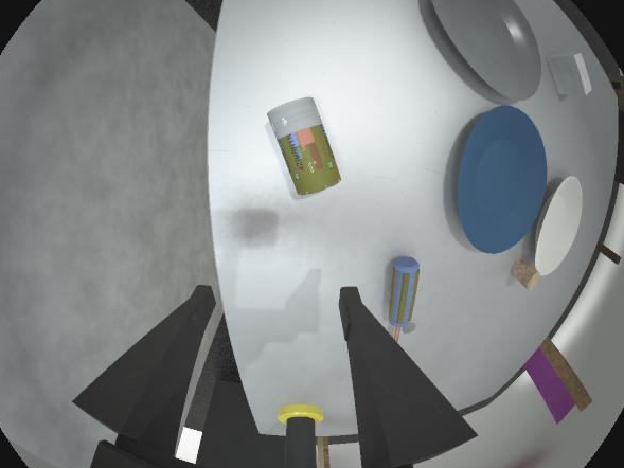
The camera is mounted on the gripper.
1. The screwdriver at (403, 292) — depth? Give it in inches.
7.4 inches
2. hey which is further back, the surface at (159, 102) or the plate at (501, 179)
The surface at (159, 102)
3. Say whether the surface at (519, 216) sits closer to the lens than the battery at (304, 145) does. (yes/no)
No
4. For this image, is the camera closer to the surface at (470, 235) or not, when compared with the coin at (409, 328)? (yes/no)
Yes
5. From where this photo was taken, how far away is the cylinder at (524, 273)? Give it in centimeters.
19.4 centimeters
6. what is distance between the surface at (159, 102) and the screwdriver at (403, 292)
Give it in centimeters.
53.3 centimeters
